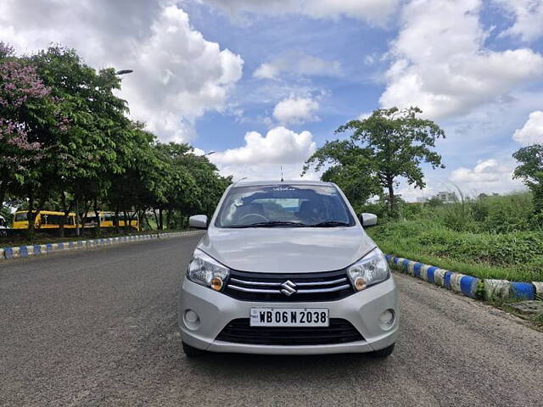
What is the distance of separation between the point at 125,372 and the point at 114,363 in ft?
0.82

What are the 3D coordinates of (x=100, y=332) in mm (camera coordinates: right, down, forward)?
(-1680, 1272, 4102)

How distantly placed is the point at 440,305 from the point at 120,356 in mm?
3813

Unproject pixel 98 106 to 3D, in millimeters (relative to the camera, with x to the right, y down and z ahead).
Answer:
(-6749, -3798, 16312)

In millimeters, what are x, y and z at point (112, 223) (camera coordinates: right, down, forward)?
(-16583, 2078, 43500)

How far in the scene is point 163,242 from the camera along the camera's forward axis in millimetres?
21344

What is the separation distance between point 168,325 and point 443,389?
2689 mm

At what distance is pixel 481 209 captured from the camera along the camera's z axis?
461 inches

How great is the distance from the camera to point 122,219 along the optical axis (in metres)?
44.8

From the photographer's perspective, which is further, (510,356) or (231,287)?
(510,356)

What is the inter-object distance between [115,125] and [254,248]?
15583 millimetres

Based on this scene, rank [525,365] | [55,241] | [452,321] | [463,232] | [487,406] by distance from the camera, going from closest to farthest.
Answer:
[487,406] → [525,365] → [452,321] → [463,232] → [55,241]

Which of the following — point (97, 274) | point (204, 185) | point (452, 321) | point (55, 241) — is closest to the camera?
point (452, 321)

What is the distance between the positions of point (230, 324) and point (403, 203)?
870 inches

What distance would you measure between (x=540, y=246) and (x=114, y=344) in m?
7.00

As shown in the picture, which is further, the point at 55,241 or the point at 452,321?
the point at 55,241

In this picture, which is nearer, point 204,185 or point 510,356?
point 510,356

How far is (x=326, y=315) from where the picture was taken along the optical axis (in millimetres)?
2754

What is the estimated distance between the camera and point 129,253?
13.9m

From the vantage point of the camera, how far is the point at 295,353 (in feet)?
9.00

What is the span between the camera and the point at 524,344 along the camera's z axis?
3.72 meters

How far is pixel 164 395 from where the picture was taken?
2666 mm

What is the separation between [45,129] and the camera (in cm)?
1353
